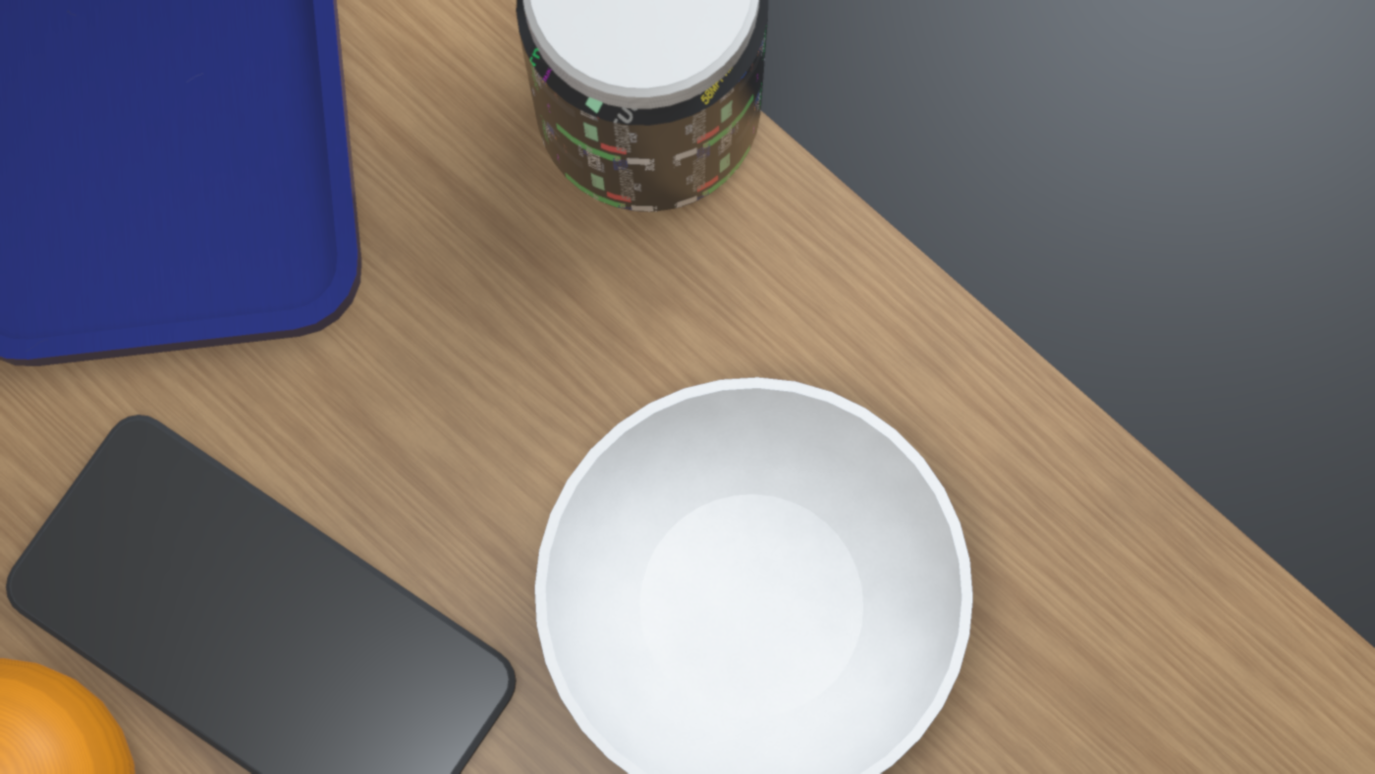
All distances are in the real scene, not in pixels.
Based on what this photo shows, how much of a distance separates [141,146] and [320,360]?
0.288ft

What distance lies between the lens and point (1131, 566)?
34.17 inches

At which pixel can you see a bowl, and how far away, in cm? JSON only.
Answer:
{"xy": [753, 586], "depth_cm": 86.3}

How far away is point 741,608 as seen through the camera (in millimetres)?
862

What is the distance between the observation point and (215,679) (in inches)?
33.65

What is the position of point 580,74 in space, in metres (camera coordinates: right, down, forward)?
(-0.029, -0.084, 0.769)

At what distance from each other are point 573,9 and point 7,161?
0.217m

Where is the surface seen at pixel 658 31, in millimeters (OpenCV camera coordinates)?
(-8, -95, 771)

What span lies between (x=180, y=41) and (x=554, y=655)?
0.231 metres

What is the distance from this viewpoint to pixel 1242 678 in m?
0.862

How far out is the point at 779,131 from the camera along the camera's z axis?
2.930ft

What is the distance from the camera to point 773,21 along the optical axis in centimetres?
90.1

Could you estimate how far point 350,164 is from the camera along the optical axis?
2.897ft

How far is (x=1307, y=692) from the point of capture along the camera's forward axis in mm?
861

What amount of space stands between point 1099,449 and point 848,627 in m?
0.095
